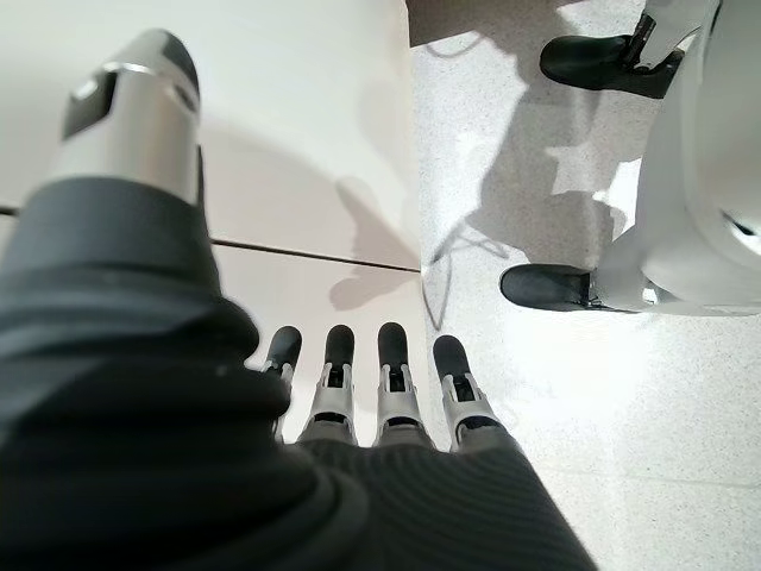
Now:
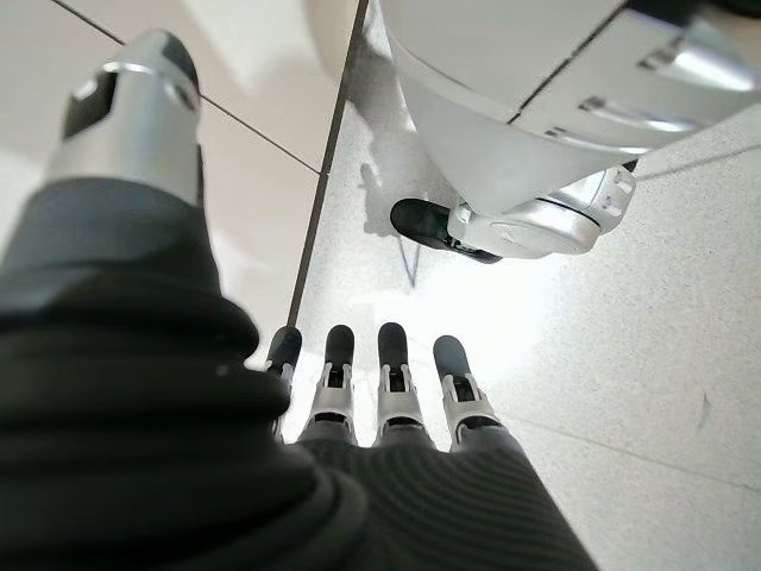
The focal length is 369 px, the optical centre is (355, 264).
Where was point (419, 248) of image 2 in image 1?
[548, 315]
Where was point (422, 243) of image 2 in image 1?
[551, 309]
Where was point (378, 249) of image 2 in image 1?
[502, 327]
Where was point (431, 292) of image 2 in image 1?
[582, 361]
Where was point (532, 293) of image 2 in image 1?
[706, 333]
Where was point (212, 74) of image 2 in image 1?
[350, 239]
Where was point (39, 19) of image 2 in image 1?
[256, 275]
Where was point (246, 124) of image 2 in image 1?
[375, 265]
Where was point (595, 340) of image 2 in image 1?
out of view
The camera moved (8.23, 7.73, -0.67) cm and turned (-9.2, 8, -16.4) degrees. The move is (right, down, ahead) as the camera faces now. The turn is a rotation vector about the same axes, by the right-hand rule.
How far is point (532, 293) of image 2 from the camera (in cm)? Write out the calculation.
Match in image 1: (706, 333)
Lens distortion: too large to triangulate
Depth by eye ≈ 59.5 cm
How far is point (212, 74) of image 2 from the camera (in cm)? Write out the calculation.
Match in image 1: (350, 239)
Lens distortion: small
Without the rotation = (350, 239) rotated by (9.2, -8, 16.4) degrees = (314, 171)
Shift in x = 314 - 212 = 102 px
Pixels from centre = 314 - 355 = -41 px
Depth = (focal length · move right - pixels from centre · move ahead) / shift = (369 · 8.23 - (-41) · (-0.67)) / 102 = (3036.87 - 27.47) / 102 = 3009.4 / 102 = 29.5 cm
